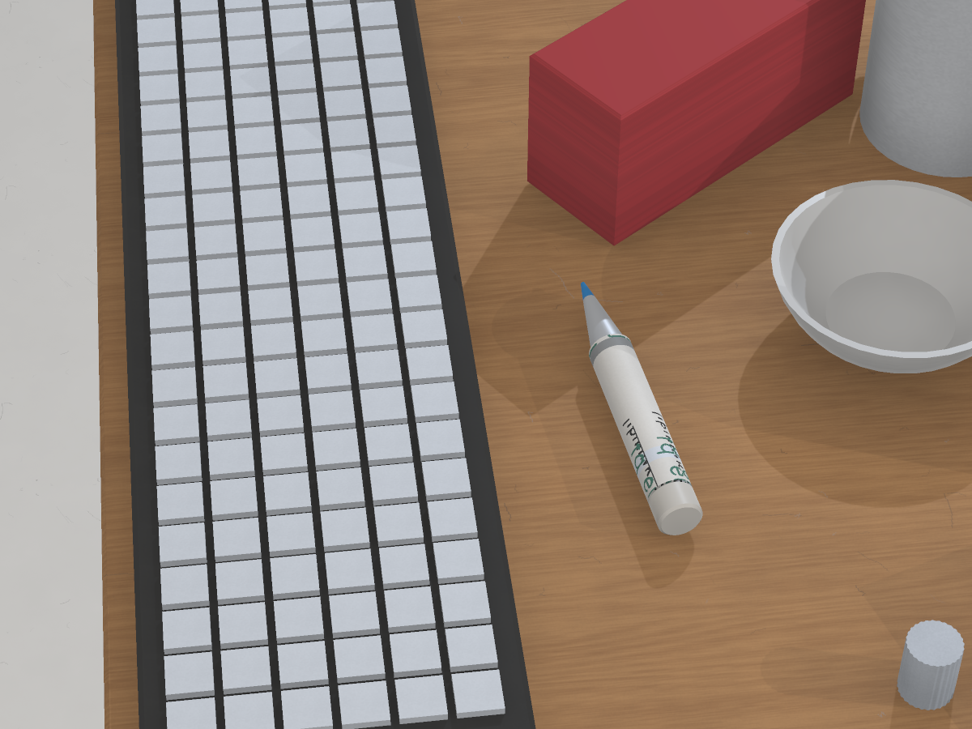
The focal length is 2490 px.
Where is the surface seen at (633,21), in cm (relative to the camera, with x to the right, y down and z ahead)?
(5.9, -13.6, 98.8)

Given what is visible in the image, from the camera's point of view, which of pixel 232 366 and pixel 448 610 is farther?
pixel 232 366

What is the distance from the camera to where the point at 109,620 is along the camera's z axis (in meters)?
0.868

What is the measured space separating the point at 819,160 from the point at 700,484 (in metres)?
0.188

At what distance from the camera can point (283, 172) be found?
100.8cm

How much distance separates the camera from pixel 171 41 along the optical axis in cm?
106.1

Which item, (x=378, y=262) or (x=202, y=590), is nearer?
(x=202, y=590)

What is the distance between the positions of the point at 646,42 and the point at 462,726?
301mm

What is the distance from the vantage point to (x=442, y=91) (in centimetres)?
106.4

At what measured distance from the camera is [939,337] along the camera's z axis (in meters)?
0.958

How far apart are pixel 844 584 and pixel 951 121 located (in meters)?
0.225

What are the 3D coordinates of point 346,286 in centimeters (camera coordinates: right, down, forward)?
(-5.4, -3.0, 96.3)

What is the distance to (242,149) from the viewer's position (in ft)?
3.323

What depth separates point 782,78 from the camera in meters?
1.014

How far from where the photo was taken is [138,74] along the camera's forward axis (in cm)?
105.0

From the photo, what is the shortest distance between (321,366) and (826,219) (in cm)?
20.8

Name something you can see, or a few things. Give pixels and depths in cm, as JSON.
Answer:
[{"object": "cap", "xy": [930, 664], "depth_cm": 82.5}, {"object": "block", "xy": [678, 99], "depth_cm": 96.9}]
